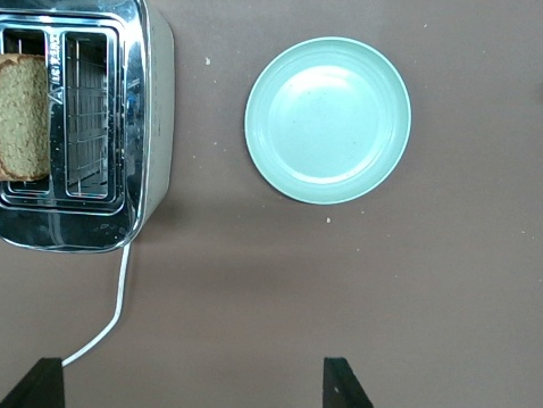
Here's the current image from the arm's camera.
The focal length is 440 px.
Q: To center the toaster at (153, 93) on the gripper's axis, what sideways and vertical motion is required in mm? Use a full sentence.
A: For a straight-on approach to the toaster at (153, 93), shift the end effector 51 millimeters left and 136 millimeters up.
Q: Robot, how far forward along the gripper's pointing direction is the toaster at (153, 93) from your fingertips in mm? Use a full sentence.
A: Measured along the approach axis, the fingertips are short of the toaster at (153, 93) by 235 millimeters.
